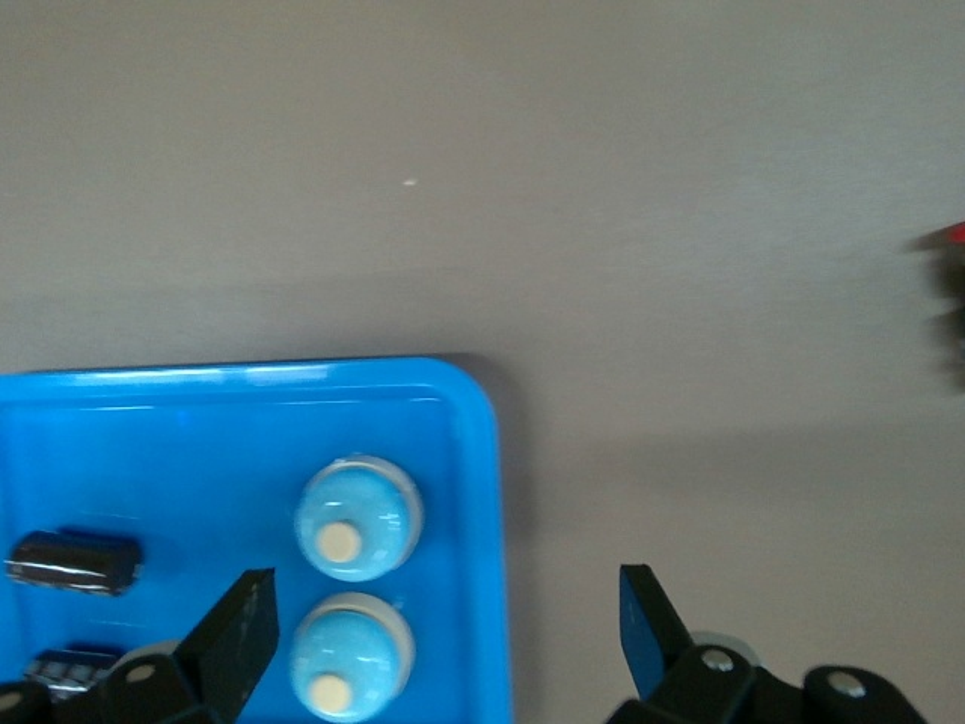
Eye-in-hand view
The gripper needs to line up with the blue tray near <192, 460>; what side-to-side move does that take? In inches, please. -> left 6.1 inches
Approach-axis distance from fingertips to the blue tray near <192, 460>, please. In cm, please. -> 16.9 centimetres
